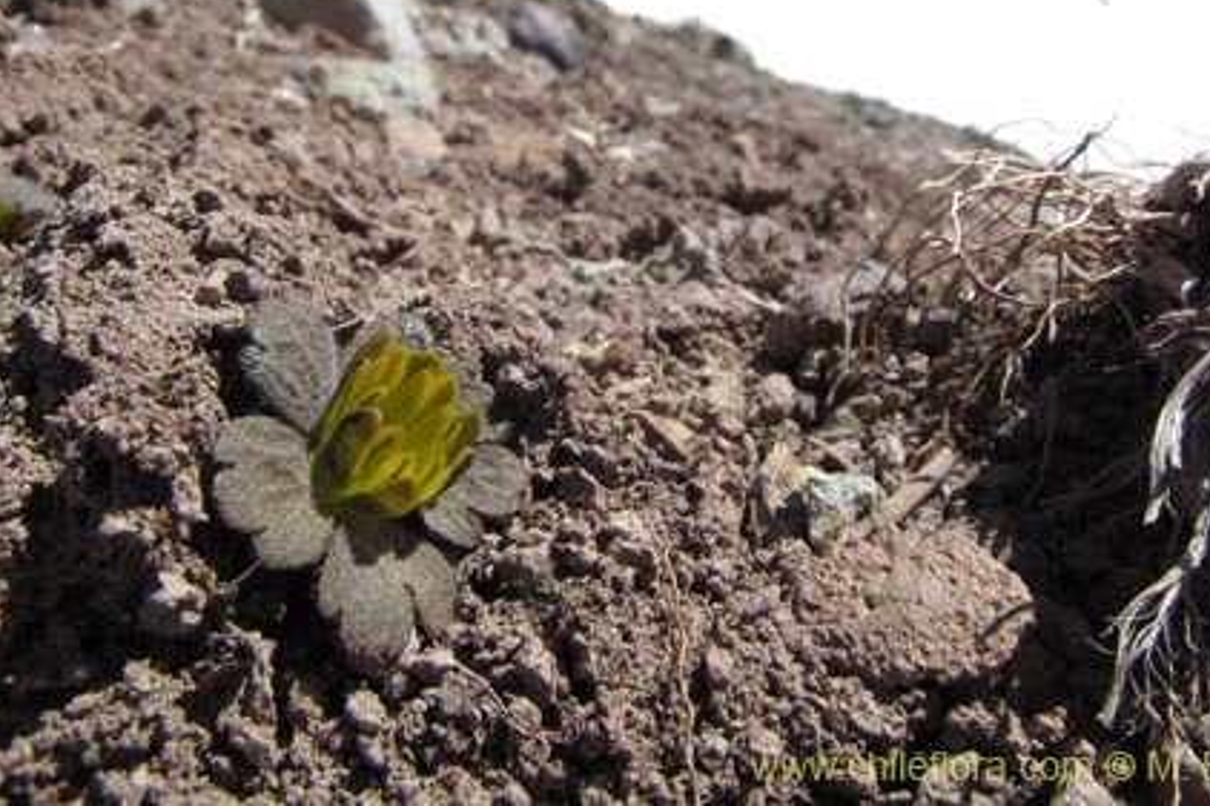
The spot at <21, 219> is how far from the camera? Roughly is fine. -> 29 cm
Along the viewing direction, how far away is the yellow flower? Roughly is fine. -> 24 cm
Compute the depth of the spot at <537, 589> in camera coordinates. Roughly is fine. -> 25 cm
